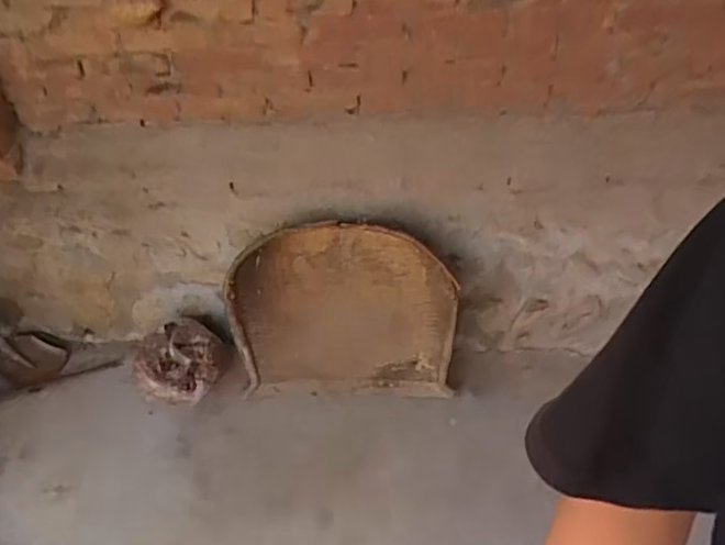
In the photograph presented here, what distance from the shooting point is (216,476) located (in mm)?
1591

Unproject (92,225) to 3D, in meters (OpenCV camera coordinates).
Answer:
(-0.716, -0.124, 1.687)

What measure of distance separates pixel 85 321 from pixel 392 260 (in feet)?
3.105

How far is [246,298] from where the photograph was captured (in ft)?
5.384

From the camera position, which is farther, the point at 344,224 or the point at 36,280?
the point at 36,280

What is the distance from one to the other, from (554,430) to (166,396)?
1.488 m

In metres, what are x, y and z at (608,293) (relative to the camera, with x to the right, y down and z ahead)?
(0.662, 0.058, 1.714)

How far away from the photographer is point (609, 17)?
1639mm

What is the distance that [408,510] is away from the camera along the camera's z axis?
5.052 ft

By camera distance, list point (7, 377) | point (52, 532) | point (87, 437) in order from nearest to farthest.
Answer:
1. point (52, 532)
2. point (87, 437)
3. point (7, 377)

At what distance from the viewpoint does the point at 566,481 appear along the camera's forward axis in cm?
38.4

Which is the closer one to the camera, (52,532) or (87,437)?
(52,532)

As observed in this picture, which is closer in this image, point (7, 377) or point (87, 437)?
point (87, 437)

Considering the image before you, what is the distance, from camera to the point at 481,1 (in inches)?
56.57

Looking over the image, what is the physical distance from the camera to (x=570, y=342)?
6.044ft

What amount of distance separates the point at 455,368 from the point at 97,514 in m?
1.005

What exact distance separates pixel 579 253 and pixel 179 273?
1074 millimetres

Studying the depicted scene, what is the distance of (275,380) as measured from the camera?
173.0 cm

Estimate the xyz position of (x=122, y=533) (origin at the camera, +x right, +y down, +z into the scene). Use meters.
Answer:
(-0.568, 0.617, 1.504)

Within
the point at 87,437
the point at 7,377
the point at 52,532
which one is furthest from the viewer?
the point at 7,377

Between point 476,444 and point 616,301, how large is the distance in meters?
0.557

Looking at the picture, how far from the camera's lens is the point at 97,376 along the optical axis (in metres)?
1.823

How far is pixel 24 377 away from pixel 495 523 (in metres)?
1.367
